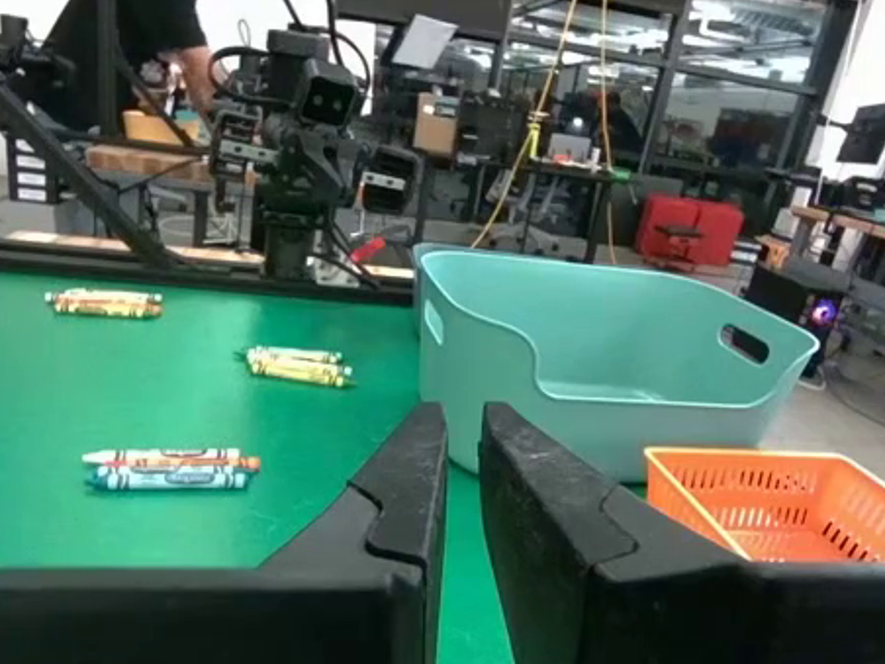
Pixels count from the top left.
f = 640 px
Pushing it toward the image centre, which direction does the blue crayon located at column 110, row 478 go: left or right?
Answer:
Right.
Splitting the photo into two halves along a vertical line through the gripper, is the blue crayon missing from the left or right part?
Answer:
Right.
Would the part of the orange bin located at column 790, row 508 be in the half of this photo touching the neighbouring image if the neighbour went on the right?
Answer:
Yes.
